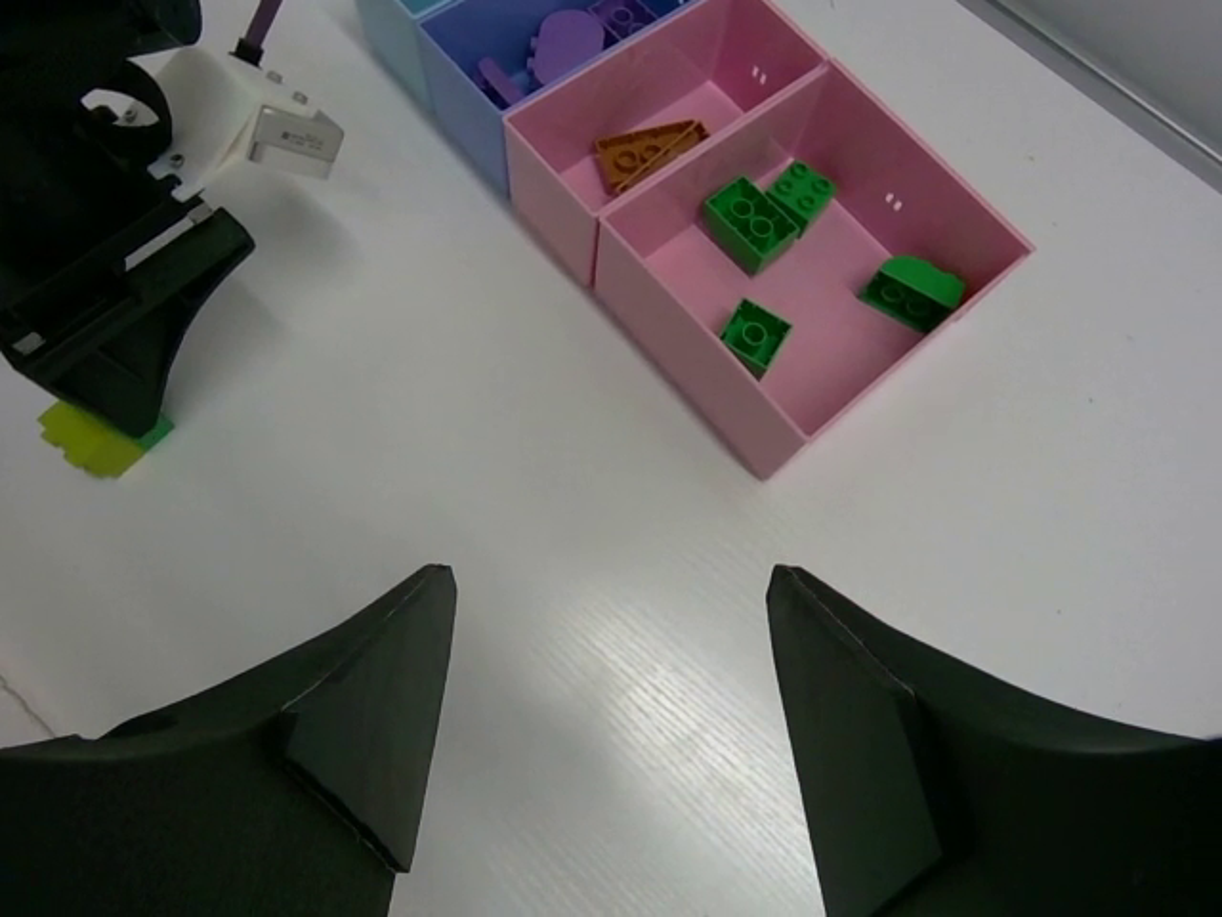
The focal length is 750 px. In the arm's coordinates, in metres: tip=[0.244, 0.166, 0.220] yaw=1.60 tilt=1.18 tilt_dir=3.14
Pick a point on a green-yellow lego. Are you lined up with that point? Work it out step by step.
Green-yellow lego: pixel (100, 449)
Going straight down, the gripper lands at: (581, 665)
Gap right in the image ≈ -0.231 m
Gap up in the image ≈ 0.098 m
Image right, in the arm's axes = (cos(yaw), sin(yaw)) = (cos(1.60), sin(1.60)) = (-0.029, 1.000)
Image up, in the arm's axes = (-sin(yaw), cos(yaw)) = (-1.000, -0.029)
Move = gap right × image right + gap up × image up = -0.231 × (-0.029, 1.000) + 0.098 × (-1.000, -0.029) = (-0.091, -0.234) m
Goal = tip + move = (0.244, 0.166) + (-0.091, -0.234) = (0.153, -0.068) m
Length of the move = √((-0.091)² + (-0.234)²) = 0.251 m
Lined up (within 0.02 m)? 0.251 ≥ 0.02, so no
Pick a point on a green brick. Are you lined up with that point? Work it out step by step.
Green brick: pixel (753, 230)
Going straight down, the gripper lands at: (581, 665)
Gap right in the image ≈ 0.094 m
Gap up in the image ≈ 0.234 m
Image right, in the arm's axes = (cos(yaw), sin(yaw)) = (cos(1.60), sin(1.60)) = (-0.029, 1.000)
Image up, in the arm's axes = (-sin(yaw), cos(yaw)) = (-1.000, -0.029)
Move = gap right × image right + gap up × image up = 0.094 × (-0.029, 1.000) + 0.234 × (-1.000, -0.029) = (-0.237, 0.087) m
Goal = tip + move = (0.244, 0.166) + (-0.237, 0.087) = (0.007, 0.253) m
Length of the move = √((-0.237)² + 0.087²) = 0.252 m
Lined up (within 0.02 m)? 0.252 ≥ 0.02, so no
